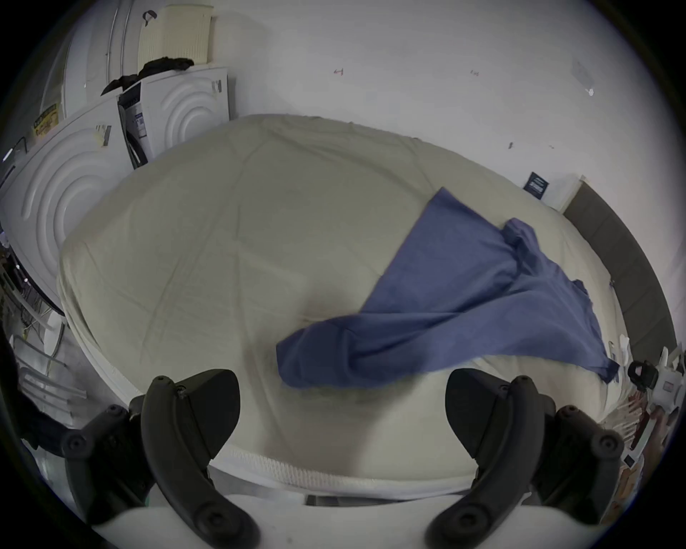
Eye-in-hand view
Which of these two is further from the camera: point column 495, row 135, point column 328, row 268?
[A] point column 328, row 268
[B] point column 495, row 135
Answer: [B] point column 495, row 135
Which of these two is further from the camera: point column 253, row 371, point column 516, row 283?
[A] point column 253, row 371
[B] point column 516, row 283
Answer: [B] point column 516, row 283
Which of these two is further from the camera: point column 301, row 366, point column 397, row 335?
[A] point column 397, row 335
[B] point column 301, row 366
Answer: [A] point column 397, row 335
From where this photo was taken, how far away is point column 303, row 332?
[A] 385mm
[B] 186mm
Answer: [B] 186mm
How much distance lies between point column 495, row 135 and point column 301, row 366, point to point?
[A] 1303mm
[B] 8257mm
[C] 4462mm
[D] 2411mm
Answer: [A] 1303mm
